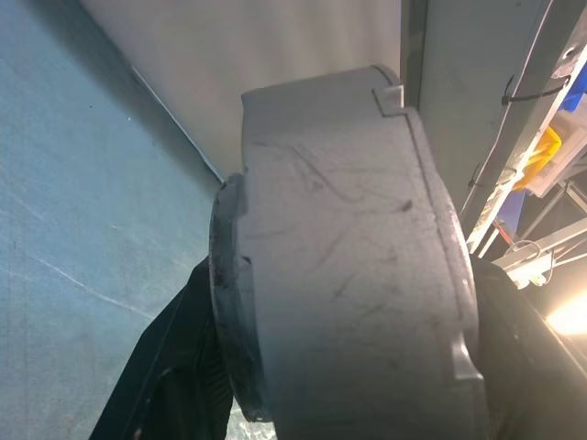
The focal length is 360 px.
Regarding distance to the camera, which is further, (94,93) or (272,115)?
(94,93)

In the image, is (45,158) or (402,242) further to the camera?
(45,158)

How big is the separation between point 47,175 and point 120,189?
90 mm

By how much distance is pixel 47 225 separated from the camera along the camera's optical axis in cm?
19.9

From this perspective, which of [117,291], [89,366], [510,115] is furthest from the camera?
[510,115]

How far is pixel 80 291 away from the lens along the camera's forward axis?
0.199 m

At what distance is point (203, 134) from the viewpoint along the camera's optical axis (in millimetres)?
665

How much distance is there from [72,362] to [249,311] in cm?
15.7

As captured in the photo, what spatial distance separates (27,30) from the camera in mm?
288

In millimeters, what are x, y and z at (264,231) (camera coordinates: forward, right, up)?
(62, -5, -2)

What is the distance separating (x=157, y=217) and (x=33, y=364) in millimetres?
219

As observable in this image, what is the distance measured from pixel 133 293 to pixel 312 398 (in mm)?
225

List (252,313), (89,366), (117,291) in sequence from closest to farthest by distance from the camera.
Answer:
(252,313) → (89,366) → (117,291)

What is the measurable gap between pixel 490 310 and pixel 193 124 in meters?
0.638

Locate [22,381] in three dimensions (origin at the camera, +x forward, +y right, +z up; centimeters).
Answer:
(14.2, -10.8, -6.4)

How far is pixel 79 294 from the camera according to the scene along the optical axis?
0.198m

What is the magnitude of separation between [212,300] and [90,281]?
0.176 m

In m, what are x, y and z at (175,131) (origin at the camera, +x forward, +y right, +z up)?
(0.610, -0.199, 0.155)

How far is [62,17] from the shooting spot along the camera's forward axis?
14.58 inches

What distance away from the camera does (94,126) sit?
1.048 ft

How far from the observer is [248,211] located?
0.064 meters

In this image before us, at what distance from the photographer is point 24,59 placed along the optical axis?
0.264 meters

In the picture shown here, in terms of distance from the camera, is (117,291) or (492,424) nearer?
(492,424)
